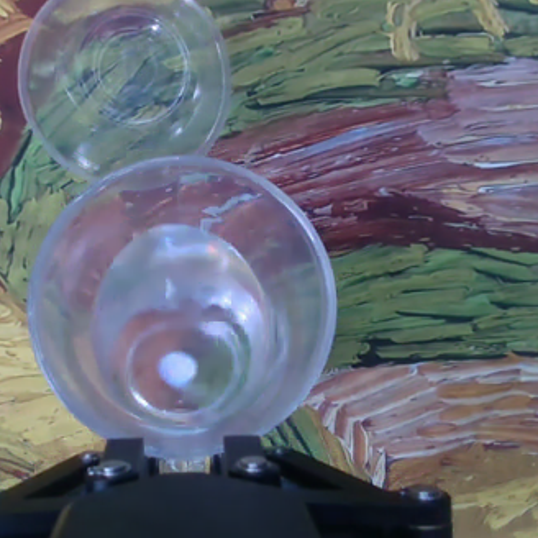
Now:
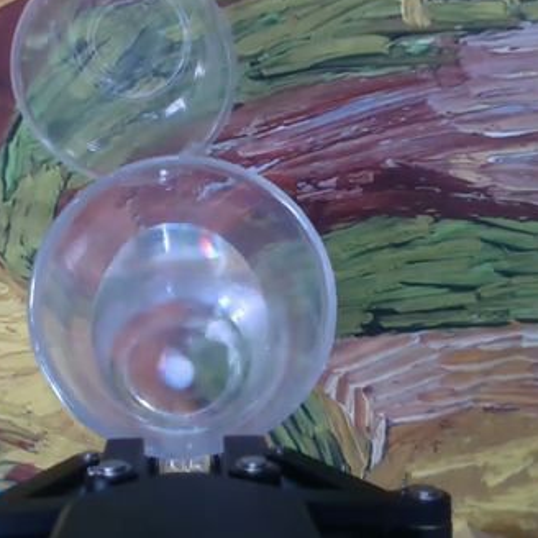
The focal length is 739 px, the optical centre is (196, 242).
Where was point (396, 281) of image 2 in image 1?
[392, 310]
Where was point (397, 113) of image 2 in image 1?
[389, 144]
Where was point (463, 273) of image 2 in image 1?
[458, 303]
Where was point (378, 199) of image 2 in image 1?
[372, 227]
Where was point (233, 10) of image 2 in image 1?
[231, 43]
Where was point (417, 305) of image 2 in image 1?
[414, 336]
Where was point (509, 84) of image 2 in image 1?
[496, 116]
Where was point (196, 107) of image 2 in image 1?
[193, 132]
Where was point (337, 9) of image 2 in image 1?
[329, 43]
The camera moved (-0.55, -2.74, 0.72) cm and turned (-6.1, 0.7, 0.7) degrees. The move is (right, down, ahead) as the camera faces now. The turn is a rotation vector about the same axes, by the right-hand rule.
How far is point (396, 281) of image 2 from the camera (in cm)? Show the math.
Same point in image 1: (392, 310)
Lens distortion: small
Corrected for the turn = (392, 310) rotated by (6.1, -0.7, -0.7) degrees = (382, 229)
Disparity in y = 229 - 281 = -52 px
Pixels from centre = 229 - 242 = -13 px
Depth = (focal length · move down - pixels from centre · move ahead) / disparity = (739 · (-2.74) - (-13) · 0.72) / (-52) = (-2024.86 - (-9.36)) / (-52) = -2015.5 / (-52) = 38.8 cm
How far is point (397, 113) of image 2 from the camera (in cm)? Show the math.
Same point in image 1: (389, 144)
Lens distortion: small
Corrected for the turn = (389, 144) rotated by (6.1, -0.7, -0.7) degrees = (381, 61)
Disparity in y = 61 - 113 = -52 px
Pixels from centre = 61 - 242 = -181 px
Depth = (focal length · move down - pixels from centre · move ahead) / disparity = (739 · (-2.74) - (-181) · 0.72) / (-52) = (-2024.86 - (-130.32)) / (-52) = -1894.54 / (-52) = 36.4 cm
